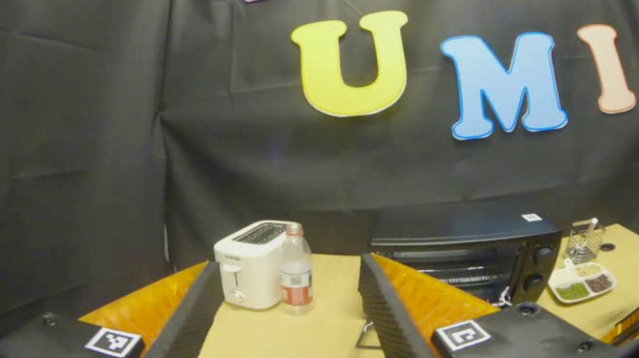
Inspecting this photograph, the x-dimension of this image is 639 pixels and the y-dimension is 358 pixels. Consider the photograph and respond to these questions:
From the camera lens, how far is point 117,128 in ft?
2.501

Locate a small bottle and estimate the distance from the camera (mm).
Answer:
(296, 268), 576 mm

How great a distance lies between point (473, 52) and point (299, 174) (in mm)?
656

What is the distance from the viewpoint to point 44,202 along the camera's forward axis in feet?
1.794

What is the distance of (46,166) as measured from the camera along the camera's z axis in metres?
0.552

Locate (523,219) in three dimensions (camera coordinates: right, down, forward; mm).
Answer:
(394, 107, 494)

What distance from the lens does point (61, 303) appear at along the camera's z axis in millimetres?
558

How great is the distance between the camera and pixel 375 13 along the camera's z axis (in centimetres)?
78.3

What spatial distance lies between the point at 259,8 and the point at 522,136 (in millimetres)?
985

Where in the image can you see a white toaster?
[250,262]

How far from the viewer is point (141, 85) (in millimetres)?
833

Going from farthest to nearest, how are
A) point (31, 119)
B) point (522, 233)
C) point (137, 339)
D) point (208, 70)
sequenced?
point (208, 70) > point (31, 119) > point (522, 233) > point (137, 339)

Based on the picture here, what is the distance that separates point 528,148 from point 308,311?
73.3 cm

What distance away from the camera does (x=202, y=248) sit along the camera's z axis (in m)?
1.038

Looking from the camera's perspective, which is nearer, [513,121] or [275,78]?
[513,121]

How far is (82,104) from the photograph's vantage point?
64.8 centimetres

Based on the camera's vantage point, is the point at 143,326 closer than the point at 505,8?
Yes

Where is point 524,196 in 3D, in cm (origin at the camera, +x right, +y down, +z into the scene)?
(58.3, 8.5, 73.1)

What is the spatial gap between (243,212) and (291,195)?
7.20 inches
